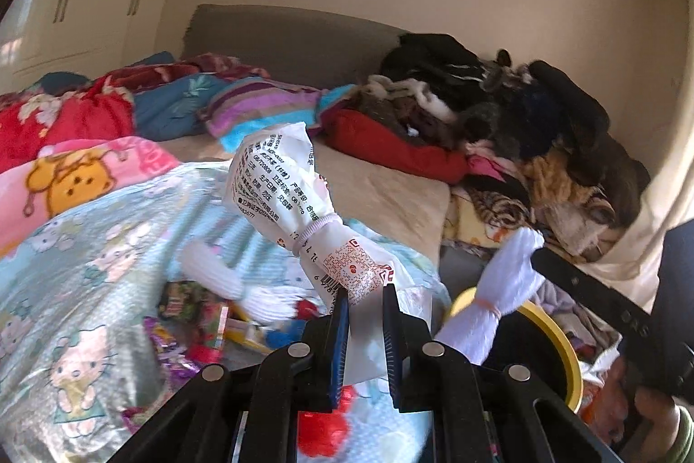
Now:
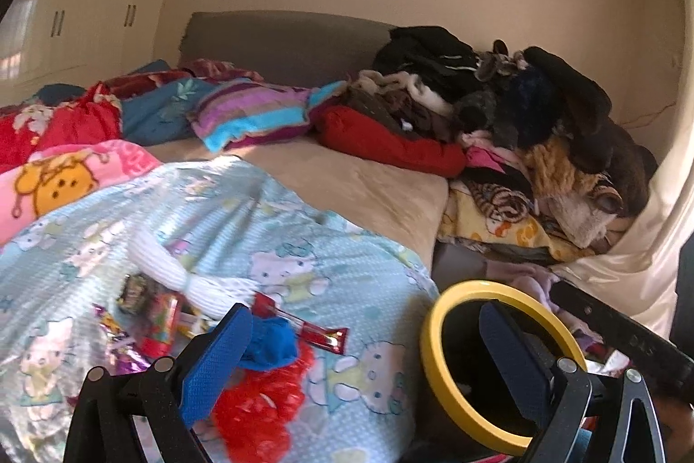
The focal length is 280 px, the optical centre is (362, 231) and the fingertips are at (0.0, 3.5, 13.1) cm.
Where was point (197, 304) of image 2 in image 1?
[251, 312]
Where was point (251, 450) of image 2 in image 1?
[324, 441]
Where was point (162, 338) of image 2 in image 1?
[215, 345]
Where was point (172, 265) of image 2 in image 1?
[226, 273]
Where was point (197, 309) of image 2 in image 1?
[249, 316]
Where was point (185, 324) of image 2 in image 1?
[238, 331]
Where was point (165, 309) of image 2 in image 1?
[217, 317]
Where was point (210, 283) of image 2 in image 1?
[263, 291]
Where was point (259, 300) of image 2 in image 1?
[302, 306]
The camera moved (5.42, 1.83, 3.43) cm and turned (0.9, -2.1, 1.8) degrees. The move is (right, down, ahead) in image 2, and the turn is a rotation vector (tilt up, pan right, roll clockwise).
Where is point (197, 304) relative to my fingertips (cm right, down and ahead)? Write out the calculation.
Match in image 1: (251, 312)
Lens distortion: too large to triangulate
Depth by eye ≈ 21.5 cm
Right of the camera ≈ -14.9 cm
Down from the camera ≈ 6.7 cm
Offset = (right, down, depth) - fingertips = (-14.9, 6.7, 21.5) - (0.0, 3.5, 13.1) = (-14.9, 3.2, 8.4) cm
Between the fingers? no
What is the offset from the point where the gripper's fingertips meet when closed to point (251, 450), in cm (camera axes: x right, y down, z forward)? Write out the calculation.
Match in image 1: (324, 441)
Lens distortion: too large to triangulate
Depth by eye ≈ 13.5 cm
Right of the camera ≈ -7.6 cm
Down from the camera ≈ 15.0 cm
Offset = (right, down, depth) - fingertips = (-7.6, 15.0, 13.5) - (0.0, 3.5, 13.1) = (-7.6, 11.5, 0.4) cm
Between the fingers? no
